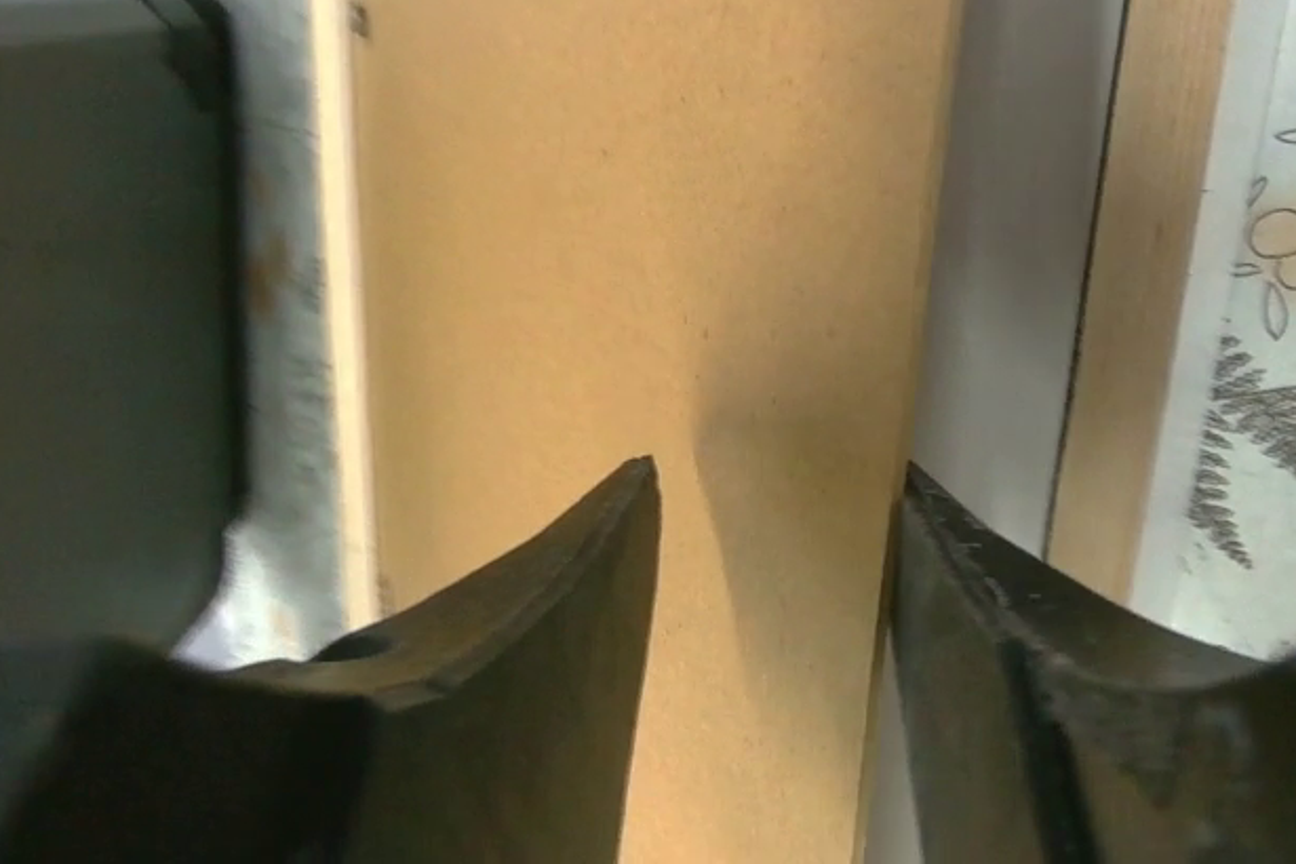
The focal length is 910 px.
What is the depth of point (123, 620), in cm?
42.0
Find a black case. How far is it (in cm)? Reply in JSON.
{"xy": [51, 100], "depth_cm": 31.3}
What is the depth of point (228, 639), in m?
0.650
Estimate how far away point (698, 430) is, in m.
0.201
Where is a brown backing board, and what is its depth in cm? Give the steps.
Pixel: (1162, 11)
Opposite edges: (1098, 209), (1196, 227)
Span in pixels = sqrt((1196 - 1098)^2 + (227 - 209)^2) = 100 px
Actual span ≈ 1.6 cm
Depth = focal length * actual span / span in pixels = 910 * 1.6 / 100 = 14.6 cm
